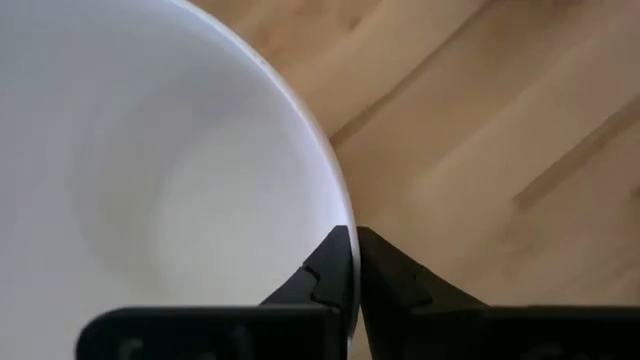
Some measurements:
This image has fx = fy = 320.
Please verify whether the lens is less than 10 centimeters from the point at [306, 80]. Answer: no
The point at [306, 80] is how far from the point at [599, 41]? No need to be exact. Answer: That's roughly 17 centimeters.
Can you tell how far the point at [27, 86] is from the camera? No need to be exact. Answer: Estimated at 12 centimeters.
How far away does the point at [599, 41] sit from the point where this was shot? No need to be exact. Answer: 19 centimeters.
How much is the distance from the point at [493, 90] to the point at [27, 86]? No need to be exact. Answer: approx 22 centimeters
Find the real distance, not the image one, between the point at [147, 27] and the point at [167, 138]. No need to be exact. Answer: Looks like 5 centimeters.
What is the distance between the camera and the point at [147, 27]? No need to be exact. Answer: Depth: 10 centimeters.
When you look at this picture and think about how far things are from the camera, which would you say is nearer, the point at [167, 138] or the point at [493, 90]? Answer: It looks like the point at [167, 138] is nearer.
